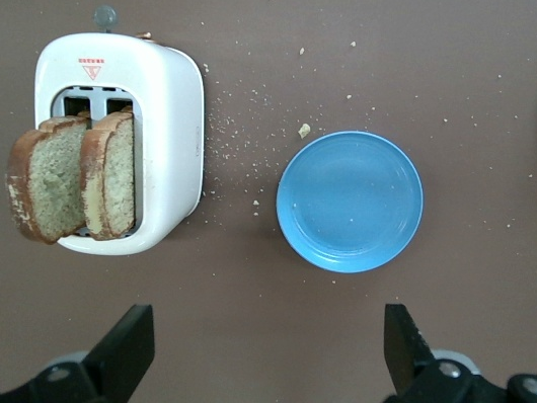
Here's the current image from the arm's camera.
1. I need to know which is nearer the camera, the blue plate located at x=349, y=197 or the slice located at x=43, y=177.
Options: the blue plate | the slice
the slice
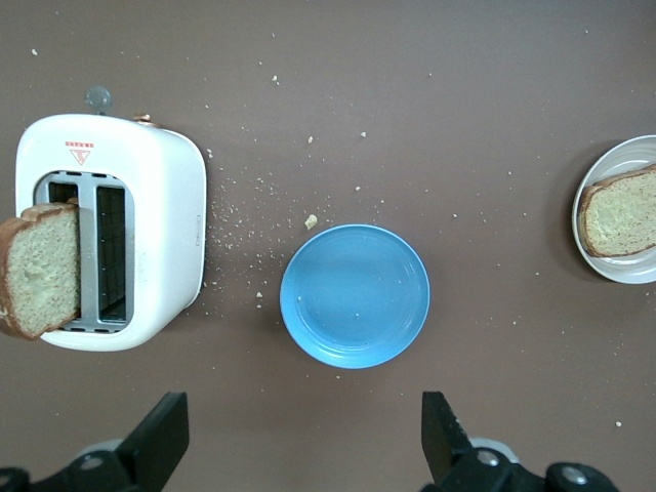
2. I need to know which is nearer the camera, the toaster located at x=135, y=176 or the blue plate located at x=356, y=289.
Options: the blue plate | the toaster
the toaster
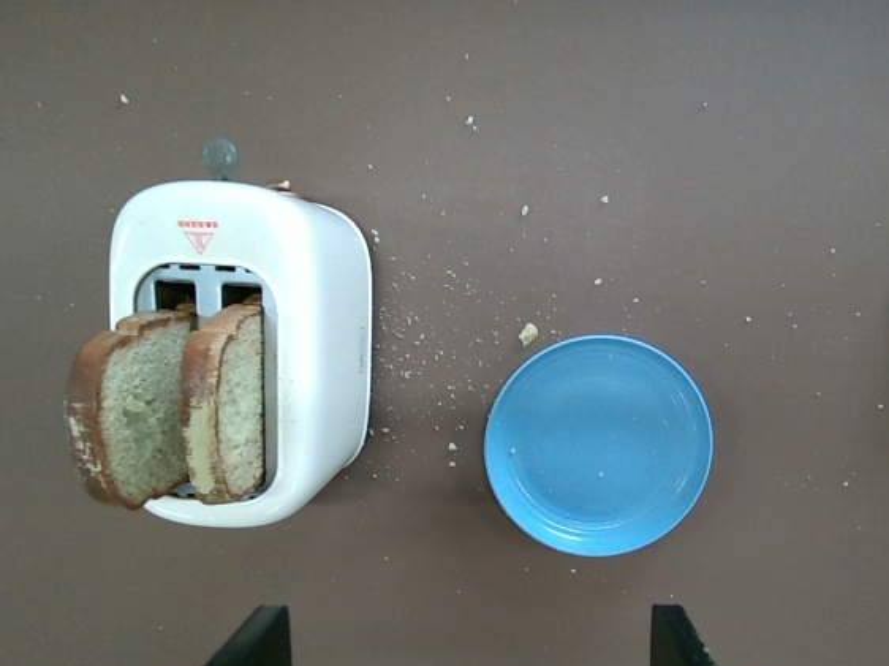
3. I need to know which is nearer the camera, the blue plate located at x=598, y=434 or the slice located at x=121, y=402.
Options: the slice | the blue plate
the slice
